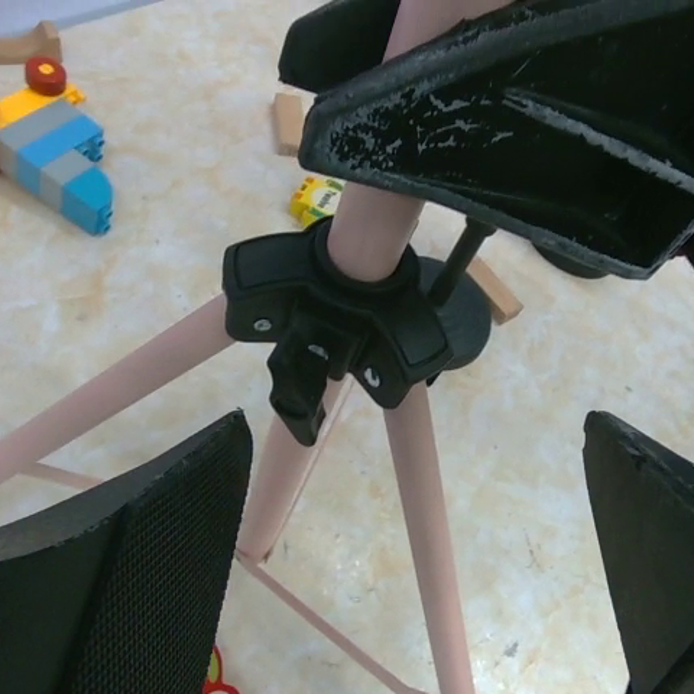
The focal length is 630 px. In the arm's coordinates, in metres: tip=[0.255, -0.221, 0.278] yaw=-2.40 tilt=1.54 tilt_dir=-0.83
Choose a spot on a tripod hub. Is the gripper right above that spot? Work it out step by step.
Tripod hub: pixel (352, 310)
Going straight down, the gripper lands at: (278, 659)
Error right in the picture ~ -0.019 m, ignoring height (the point only appears right of the landing spot because of the viewpoint)
Error up in the picture ~ 0.023 m
Picture right, in the arm's axes = (cos(yaw), sin(yaw)) = (cos(-2.40), sin(-2.40)) = (-0.737, -0.675)
Picture up, in the arm's axes = (-sin(yaw), cos(yaw)) = (0.675, -0.737)
Move = error right * picture right + error up * picture up = -0.019 * (-0.737, -0.675) + 0.023 * (0.675, -0.737) = (0.030, -0.004) m
Target = tip + move = (0.255, -0.221) + (0.030, -0.004) = (0.285, -0.225) m
Distance to move = sqrt(0.030**2 + (-0.004)**2) = 0.030 m
Lined up (within 0.02 m)? 0.030 >= 0.02, so no
